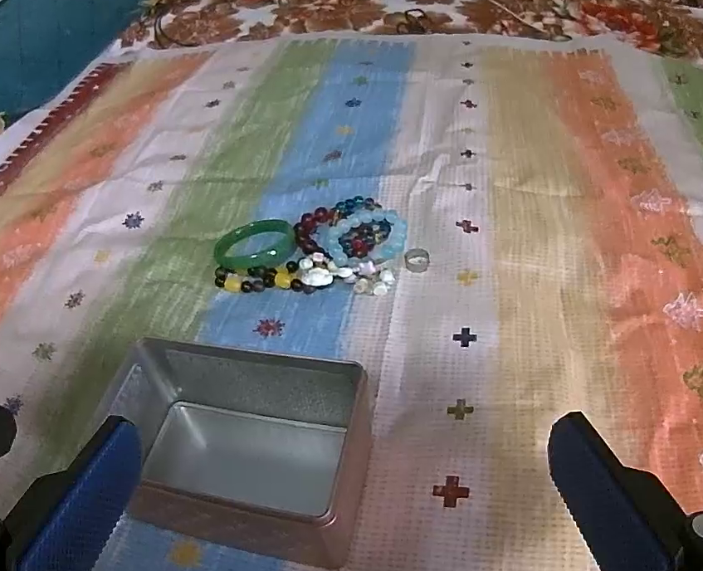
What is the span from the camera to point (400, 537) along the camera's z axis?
252mm

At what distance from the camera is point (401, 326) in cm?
36.5

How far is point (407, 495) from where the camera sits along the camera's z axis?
0.271m

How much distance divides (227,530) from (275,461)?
0.215 ft

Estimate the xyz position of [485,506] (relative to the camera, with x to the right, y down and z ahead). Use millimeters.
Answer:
(74, 122, 257)

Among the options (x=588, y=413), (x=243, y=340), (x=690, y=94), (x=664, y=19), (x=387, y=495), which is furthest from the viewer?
(x=664, y=19)

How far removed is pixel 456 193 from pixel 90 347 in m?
0.346

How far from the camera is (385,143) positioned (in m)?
0.536

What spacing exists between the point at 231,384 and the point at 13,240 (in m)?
0.382

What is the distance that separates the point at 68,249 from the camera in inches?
18.40

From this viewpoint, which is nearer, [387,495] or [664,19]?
[387,495]

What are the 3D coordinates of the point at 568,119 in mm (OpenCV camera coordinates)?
(259, -199, 550)

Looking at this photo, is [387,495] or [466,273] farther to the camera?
[466,273]

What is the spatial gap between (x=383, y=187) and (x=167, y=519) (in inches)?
13.63

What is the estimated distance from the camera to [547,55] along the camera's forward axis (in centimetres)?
68.6

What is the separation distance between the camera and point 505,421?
0.973 feet

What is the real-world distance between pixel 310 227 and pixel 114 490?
37.5cm

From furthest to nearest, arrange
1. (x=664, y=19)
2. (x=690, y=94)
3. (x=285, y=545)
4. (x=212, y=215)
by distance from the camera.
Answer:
(x=664, y=19) > (x=690, y=94) > (x=212, y=215) > (x=285, y=545)

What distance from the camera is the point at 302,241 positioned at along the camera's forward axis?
441mm

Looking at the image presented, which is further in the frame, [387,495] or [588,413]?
[588,413]

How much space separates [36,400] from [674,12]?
112.1cm

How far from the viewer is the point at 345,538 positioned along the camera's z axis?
0.783 feet

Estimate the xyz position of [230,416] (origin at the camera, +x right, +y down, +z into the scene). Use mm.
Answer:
(-80, 87, 324)
